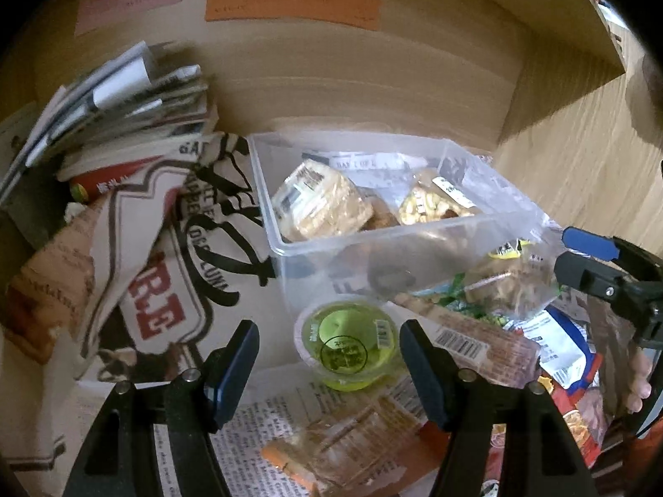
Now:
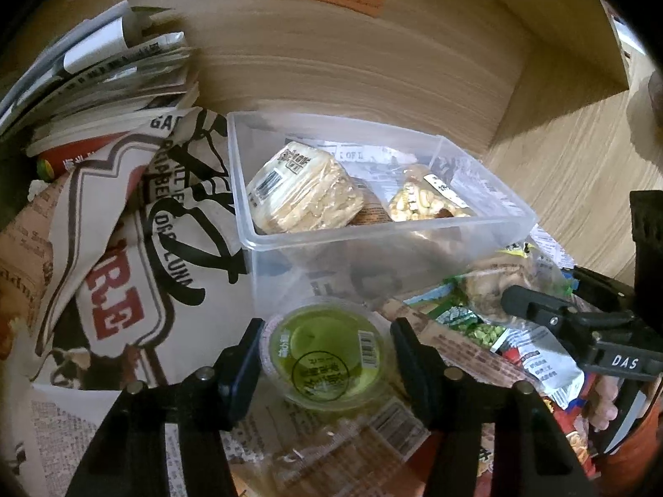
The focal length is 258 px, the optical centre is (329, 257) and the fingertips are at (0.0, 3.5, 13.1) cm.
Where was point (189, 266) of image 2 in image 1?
[223, 273]
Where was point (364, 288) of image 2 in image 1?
[380, 285]
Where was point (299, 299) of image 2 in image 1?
[323, 296]
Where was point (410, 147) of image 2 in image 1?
[420, 151]
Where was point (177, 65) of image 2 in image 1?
[197, 95]
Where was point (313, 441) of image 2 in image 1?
[336, 416]
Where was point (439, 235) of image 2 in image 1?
[446, 234]
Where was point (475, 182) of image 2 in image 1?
[486, 179]
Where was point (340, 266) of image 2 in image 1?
[357, 267]
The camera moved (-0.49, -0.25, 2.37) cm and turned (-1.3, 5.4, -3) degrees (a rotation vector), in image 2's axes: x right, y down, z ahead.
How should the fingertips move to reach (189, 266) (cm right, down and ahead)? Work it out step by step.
Match in image 1: (223, 273)
Lens distortion: too large to triangulate
Estimated depth ≈ 15.3 cm
Right of the camera ≈ -9.3 cm
Down from the camera ≈ 0.6 cm
Offset = (right, down, depth) − fingertips = (-9.3, 0.6, 15.3) − (0.0, 3.5, 13.1) = (-9.3, -2.9, 2.2) cm
Between the fingers? no
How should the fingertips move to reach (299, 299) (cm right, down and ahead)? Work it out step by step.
Match in image 1: (323, 296)
Lens distortion: small
Corrected for the turn = (323, 296) rotated by (1.3, -5.4, 3) degrees = (297, 289)
Parallax in y = 289 − 299 = -10 px
Pixels from centre = 289 − 257 = 32 px
Depth = (focal length × move down − pixels from centre × move ahead) / parallax = (258 × (-0.25) − 32 × 2.37) / (-10) = (-64.5 − 75.84) / (-10) = -140.34 / (-10) = 14.0 cm
Right of the camera = (x − centre x) × depth / focal length = (299 − 329) × 14.0 / 258 = -1.6 cm
Down from the camera = (y − centre y) × depth / focal length = (299 − 257) × 14.0 / 258 = 2.3 cm
Offset = (right, down, depth) − fingertips = (-1.6, 2.3, 14.0) − (0.0, 3.5, 13.1) = (-1.6, -1.2, 0.9) cm
Between the fingers? maybe
